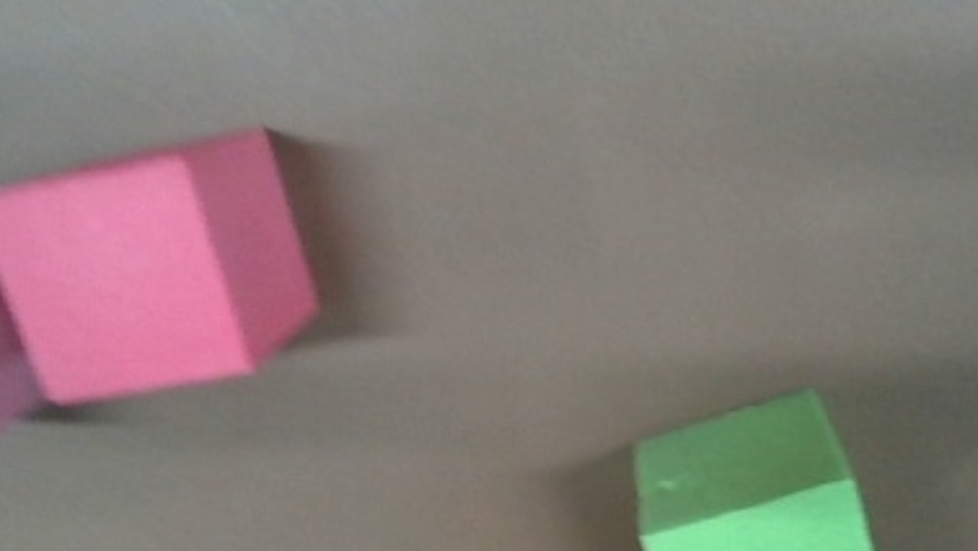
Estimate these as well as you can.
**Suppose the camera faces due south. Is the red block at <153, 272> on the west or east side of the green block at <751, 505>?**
east

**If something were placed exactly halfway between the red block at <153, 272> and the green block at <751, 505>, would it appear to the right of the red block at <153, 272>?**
yes

